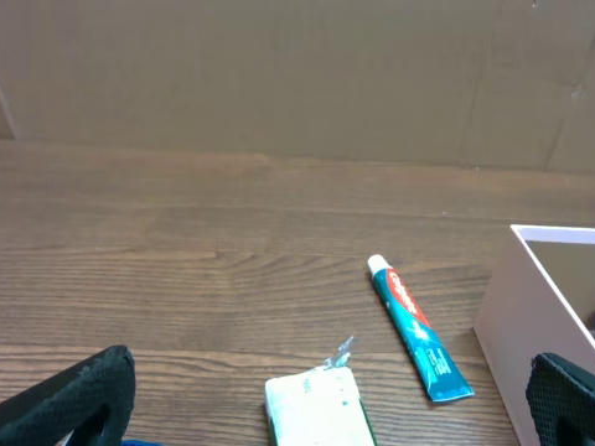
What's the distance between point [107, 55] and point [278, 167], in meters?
Roughly 0.263 m.
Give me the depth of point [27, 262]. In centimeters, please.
Roughly 38.5 cm.
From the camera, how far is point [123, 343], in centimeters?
Roughly 30.8 cm.
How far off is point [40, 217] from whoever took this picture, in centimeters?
Roughly 44.8 cm.
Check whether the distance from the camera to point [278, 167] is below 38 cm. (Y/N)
N.
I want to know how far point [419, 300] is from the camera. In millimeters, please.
Roughly 353 mm.
